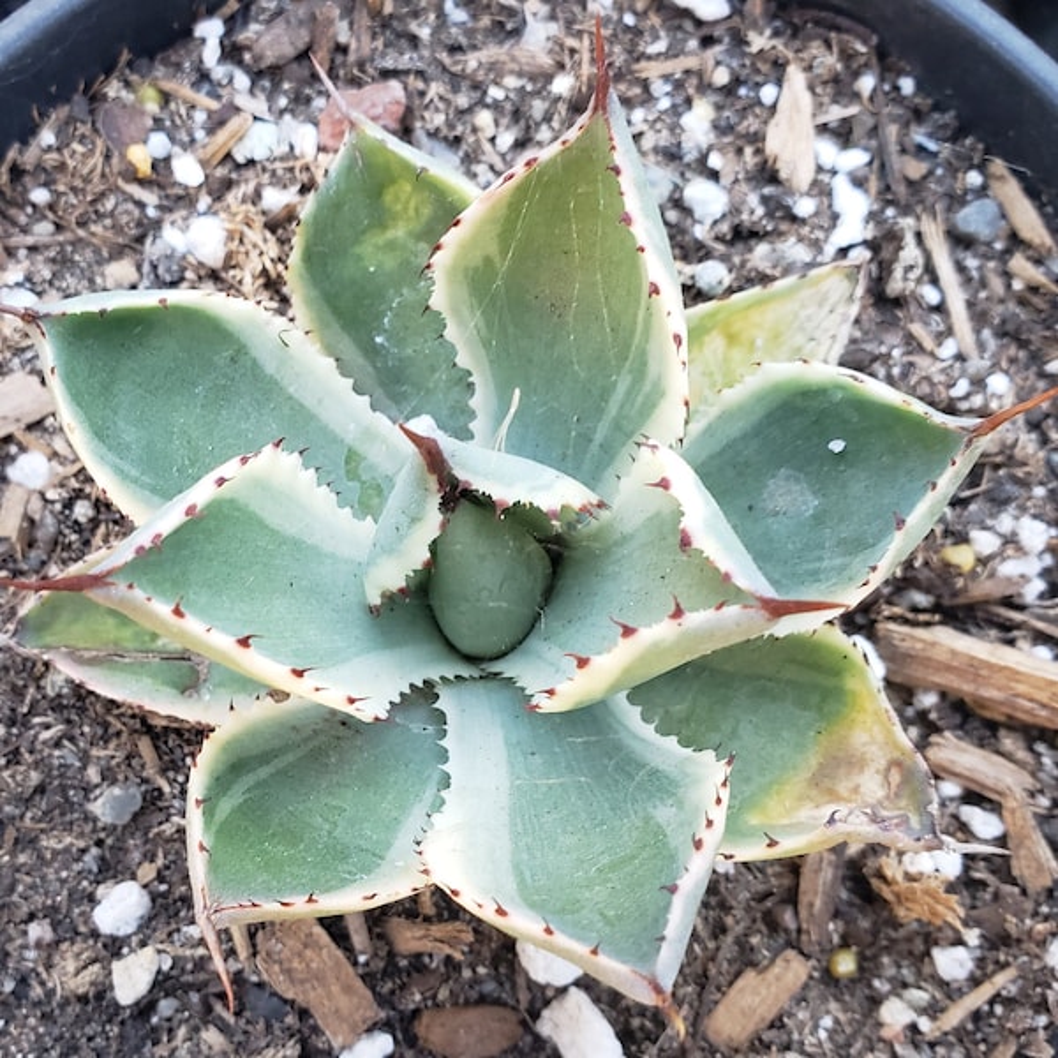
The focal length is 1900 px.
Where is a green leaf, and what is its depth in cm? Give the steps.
Pixel: (568, 307)
Endpoints: (579, 480), (603, 89)
Size in pixels = √((603 − 579)² + (480 − 89)²) = 392 px
True size ≈ 5.1 cm
Depth = focal length × true size ÷ size in pixels = 1900 × 5.1 ÷ 392 = 24.7 cm
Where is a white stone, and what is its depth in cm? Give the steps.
Pixel: (849, 214)
Endpoints: (847, 177), (847, 247)
Size in pixels = 247 − 177 = 70 px
True size ≈ 1.2 cm
Depth = focal length × true size ÷ size in pixels = 1900 × 1.2 ÷ 70 = 32.6 cm
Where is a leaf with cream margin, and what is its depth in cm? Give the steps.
Pixel: (272, 589)
Endpoints: (138, 529), (466, 674)
Size in pixels = √((466 − 138)² + (674 − 529)²) = 359 px
True size ≈ 4.4 cm
Depth = focal length × true size ÷ size in pixels = 1900 × 4.4 ÷ 359 = 23.3 cm
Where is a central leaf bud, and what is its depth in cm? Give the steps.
Pixel: (487, 581)
Endpoints: (487, 505), (487, 658)
Size in pixels = 658 − 505 = 153 px
True size ≈ 2.0 cm
Depth = focal length × true size ÷ size in pixels = 1900 × 2.0 ÷ 153 = 24.8 cm
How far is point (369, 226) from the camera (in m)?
0.265
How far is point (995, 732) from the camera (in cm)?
29.6
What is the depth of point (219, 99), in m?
0.320
